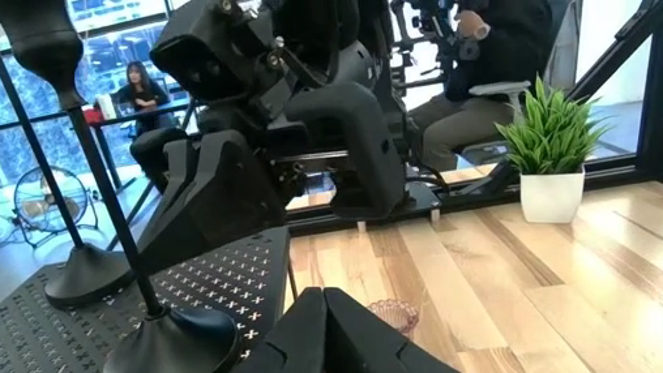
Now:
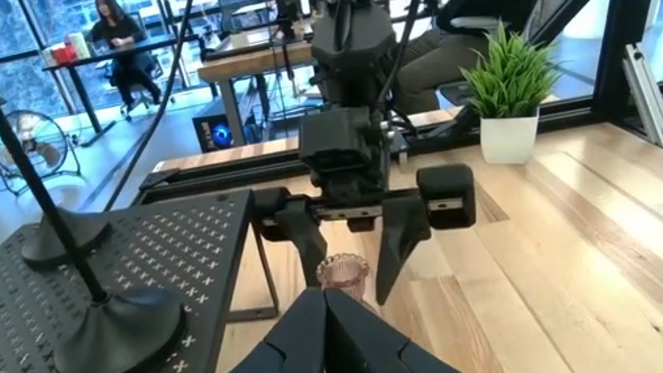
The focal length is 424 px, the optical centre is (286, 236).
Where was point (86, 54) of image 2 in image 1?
[113, 115]
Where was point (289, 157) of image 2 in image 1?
[313, 212]
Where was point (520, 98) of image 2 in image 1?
[563, 154]
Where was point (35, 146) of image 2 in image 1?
[57, 200]
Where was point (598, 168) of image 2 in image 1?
[652, 227]
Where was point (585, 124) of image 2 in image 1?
[630, 182]
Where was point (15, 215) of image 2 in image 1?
[30, 266]
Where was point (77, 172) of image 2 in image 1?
[95, 226]
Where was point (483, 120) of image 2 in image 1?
[523, 177]
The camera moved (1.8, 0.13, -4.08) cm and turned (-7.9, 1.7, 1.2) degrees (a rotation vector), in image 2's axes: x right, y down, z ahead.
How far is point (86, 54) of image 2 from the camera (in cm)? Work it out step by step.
Same point in image 1: (113, 115)
Lens distortion: small
With the camera's turn undone = (113, 115) rotated by (7.9, -1.7, -1.2) degrees = (86, 51)
Shift in y = 51 - 54 = -3 px, too small to triangulate
Estimated depth ≈ 363.2 cm
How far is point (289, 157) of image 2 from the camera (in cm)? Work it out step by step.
Same point in image 1: (313, 212)
Lens distortion: small
With the camera's turn undone = (313, 212) rotated by (7.9, -1.7, -1.2) degrees = (300, 152)
Shift in x = 300 - 289 = 11 px
Pixels from centre = 300 - 286 = 14 px
Depth = (focal length * move right - pixels from centre * move ahead) / shift = (424 * 1.8 - 14 * (-4.08)) / 11 = (763.2 - (-57.12)) / 11 = 820.32 / 11 = 74.6 cm
